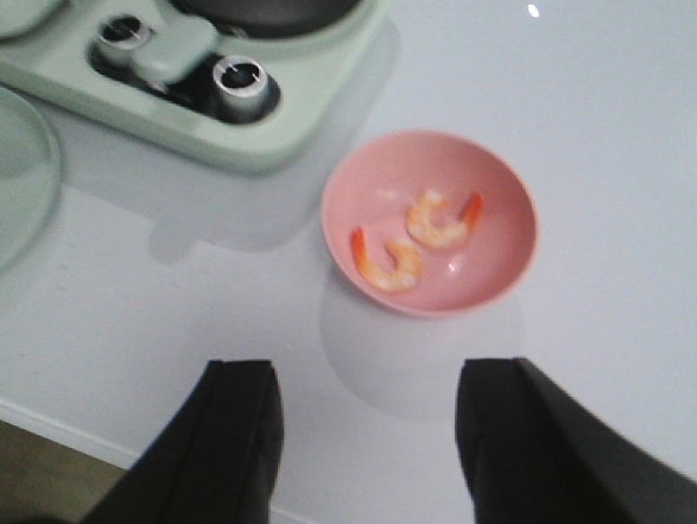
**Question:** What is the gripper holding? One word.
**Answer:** Nothing

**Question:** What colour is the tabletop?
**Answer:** White or light grey

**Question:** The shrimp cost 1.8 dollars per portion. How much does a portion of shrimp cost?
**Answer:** A portion of shrimp costs 1.8 dollars.

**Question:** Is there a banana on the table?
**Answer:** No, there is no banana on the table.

**Question:** Which has the larger distance to the camera, the spot at (46, 415) or the spot at (399, 126)?
**Answer:** the spot at (399, 126)

